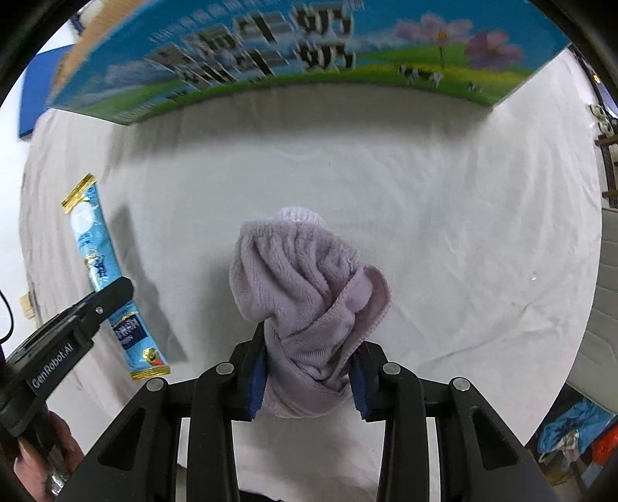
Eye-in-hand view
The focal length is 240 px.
[request] Let me know the depth of the point at [411, 338]. Answer in cm. Just the number.
[reply] 15.6
[request] what's the real distance the point at [349, 266] to the bunched lilac towel at pixel [304, 278]
Answer in cm. Just the number.
[reply] 1.8
[request] Could you check which is nearer to the camera, the white cloth at pixel [443, 216] or the bunched lilac towel at pixel [304, 278]?
[reply] bunched lilac towel
[request] Which is farther out, the point at [125, 256] or the point at [194, 128]?
[reply] point at [125, 256]
[request] What's the depth to the point at [266, 333] (cm)? Just the number.
[reply] 9.2
[request] the camera and the point at [349, 266] more than 4 cm apart? Answer yes or no.
[reply] Yes.
